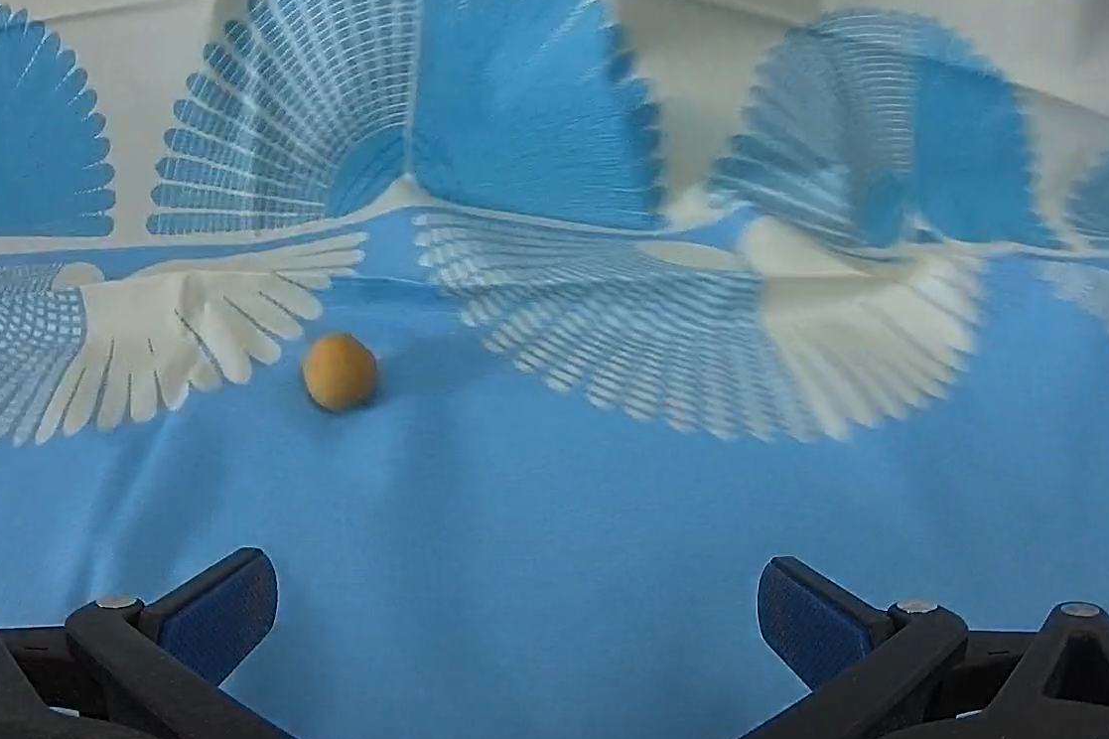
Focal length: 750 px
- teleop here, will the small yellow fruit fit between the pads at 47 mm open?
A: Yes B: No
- A
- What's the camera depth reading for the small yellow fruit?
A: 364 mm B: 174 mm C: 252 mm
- C
